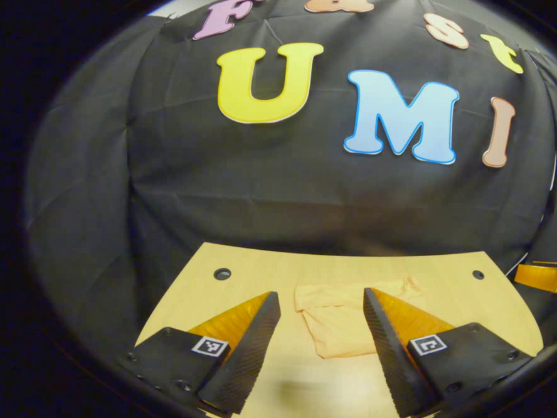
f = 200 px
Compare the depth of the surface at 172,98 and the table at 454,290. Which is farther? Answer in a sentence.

Looking at the surface at 172,98 and the table at 454,290, the one further back is the surface at 172,98.

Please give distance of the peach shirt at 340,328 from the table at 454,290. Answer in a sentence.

The estimated distance from the table at 454,290 to the peach shirt at 340,328 is 40.9 centimetres.

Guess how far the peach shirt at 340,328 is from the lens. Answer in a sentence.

The z-distance from the camera to the peach shirt at 340,328 is 45.4 centimetres.

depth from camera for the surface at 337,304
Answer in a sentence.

By my estimate, the surface at 337,304 is 54.9 centimetres from the camera.

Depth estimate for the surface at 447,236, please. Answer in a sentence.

Along the camera's viewing axis, the surface at 447,236 is 60.6 centimetres out.

